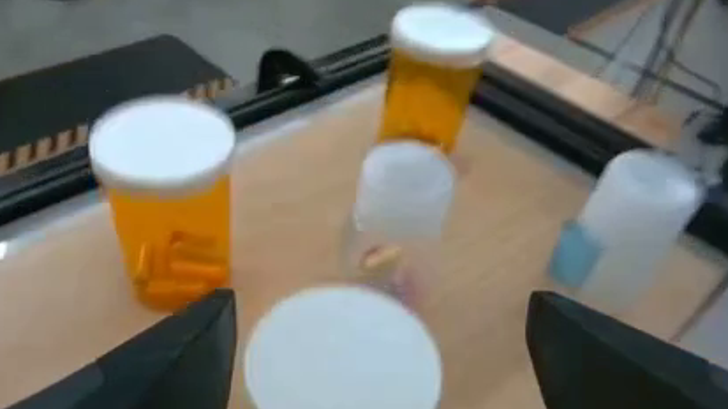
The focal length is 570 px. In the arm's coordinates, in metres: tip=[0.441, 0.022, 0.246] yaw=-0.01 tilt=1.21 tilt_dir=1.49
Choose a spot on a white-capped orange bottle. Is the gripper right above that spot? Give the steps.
White-capped orange bottle: at (342, 378)
Going straight down, the gripper lands at: (360, 384)
Gap right in the image ≈ -0.004 m
Gap up in the image ≈ 0.001 m
Image right, in the arm's axes = (cos(yaw), sin(yaw)) = (cos(-0.01), sin(-0.01)) = (1.000, -0.010)
Image up, in the arm's axes = (-sin(yaw), cos(yaw)) = (0.010, 1.000)
Move = gap right · image right + gap up · image up = -0.004 · (1.000, -0.010) + 0.001 · (0.010, 1.000) = (-0.004, 0.001) m
Goal = tip + move = (0.441, 0.022) + (-0.004, 0.001) = (0.437, 0.023) m
Distance to move = √((-0.004)² + 0.001²) = 0.004 m
Lined up (within 0.02 m)? 0.004 < 0.02, so yes
